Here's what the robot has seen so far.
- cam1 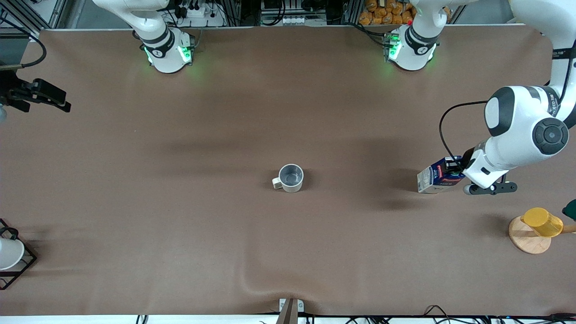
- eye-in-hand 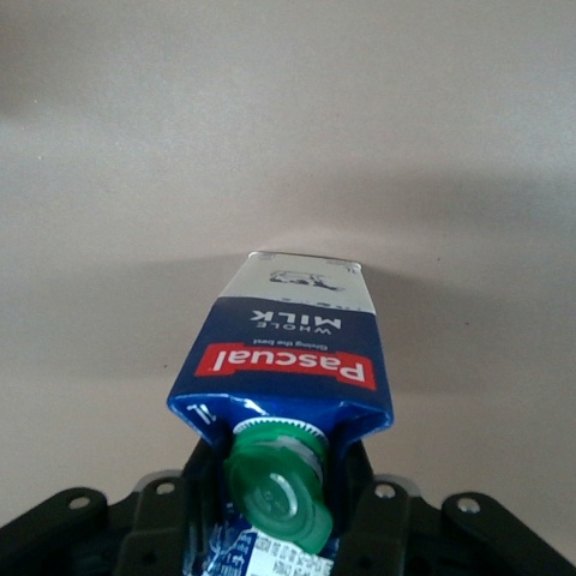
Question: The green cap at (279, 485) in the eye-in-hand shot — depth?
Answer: About 0.13 m

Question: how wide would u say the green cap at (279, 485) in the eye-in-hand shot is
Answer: About 0.03 m

